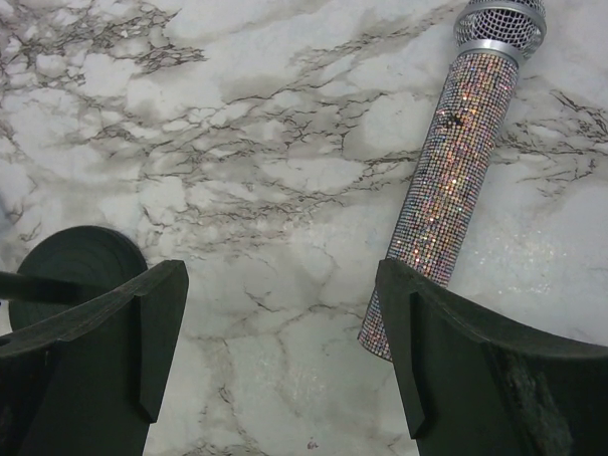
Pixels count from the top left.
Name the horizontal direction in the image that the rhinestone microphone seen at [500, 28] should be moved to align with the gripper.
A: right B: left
B
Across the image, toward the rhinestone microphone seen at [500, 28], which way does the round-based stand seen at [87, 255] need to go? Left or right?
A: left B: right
B
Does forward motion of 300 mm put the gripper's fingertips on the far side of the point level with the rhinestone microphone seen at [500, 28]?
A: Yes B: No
A
